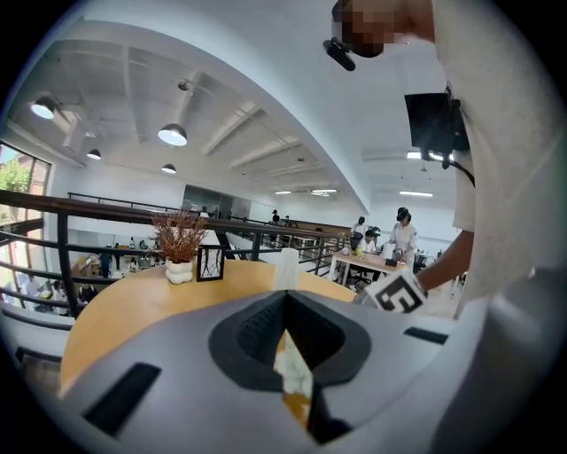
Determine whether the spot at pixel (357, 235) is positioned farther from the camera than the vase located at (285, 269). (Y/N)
Y
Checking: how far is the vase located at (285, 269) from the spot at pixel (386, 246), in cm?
My estimate is 190.0 cm.
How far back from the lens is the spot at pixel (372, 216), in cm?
Estimated at 464.3 cm.
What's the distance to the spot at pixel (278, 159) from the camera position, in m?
I'd say 4.280 m.
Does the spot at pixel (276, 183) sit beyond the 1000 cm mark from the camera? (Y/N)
N
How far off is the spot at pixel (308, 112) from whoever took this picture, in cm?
The spot at pixel (308, 112) sits about 119.7 cm away.
